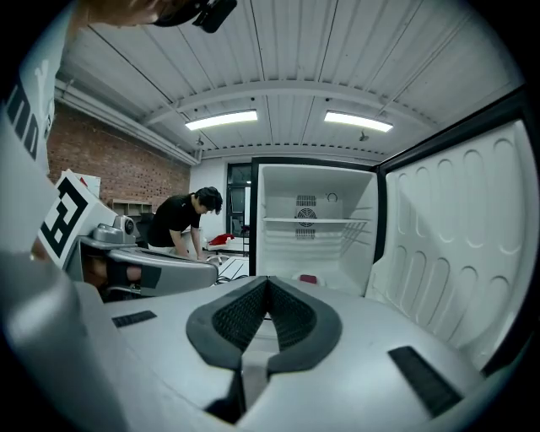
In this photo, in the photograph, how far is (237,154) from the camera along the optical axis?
334.9 centimetres

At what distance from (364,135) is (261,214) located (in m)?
2.795

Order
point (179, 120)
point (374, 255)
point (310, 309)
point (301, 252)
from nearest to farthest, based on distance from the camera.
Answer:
point (310, 309) < point (374, 255) < point (301, 252) < point (179, 120)

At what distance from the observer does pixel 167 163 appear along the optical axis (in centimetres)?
264.6

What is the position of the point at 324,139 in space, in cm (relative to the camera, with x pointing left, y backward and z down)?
(-138.8, -275.3, -187.8)

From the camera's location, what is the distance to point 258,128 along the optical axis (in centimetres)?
248.6

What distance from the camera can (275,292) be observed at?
0.093 meters

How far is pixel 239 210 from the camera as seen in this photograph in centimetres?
382.5

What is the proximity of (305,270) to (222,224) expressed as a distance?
324.3 cm

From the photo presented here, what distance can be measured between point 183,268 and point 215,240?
2989 millimetres

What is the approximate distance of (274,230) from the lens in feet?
1.839

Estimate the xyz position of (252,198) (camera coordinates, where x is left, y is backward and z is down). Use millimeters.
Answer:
(45, -358, -47)

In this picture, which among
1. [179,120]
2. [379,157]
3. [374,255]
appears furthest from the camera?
[379,157]

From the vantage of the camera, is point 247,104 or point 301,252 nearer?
point 301,252

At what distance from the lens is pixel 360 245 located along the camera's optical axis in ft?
1.334

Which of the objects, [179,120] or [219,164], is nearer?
[179,120]

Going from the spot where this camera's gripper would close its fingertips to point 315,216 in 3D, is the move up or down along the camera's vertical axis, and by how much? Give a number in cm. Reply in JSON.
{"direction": "up", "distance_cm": 4.7}

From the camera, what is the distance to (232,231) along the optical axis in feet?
12.871

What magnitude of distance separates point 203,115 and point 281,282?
2911 mm

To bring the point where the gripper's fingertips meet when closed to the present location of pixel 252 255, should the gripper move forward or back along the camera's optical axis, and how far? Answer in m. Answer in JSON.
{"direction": "forward", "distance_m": 0.256}

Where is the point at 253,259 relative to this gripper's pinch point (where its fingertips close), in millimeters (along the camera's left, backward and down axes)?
(37, -256, 78)

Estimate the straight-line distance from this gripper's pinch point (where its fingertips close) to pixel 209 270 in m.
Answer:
0.055

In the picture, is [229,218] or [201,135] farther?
[229,218]

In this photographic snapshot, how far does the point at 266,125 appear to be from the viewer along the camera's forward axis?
7.741 feet

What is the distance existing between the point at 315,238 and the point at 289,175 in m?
0.315

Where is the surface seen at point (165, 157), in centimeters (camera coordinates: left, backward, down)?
(260.0, -255.3, -146.5)

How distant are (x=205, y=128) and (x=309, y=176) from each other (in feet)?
9.894
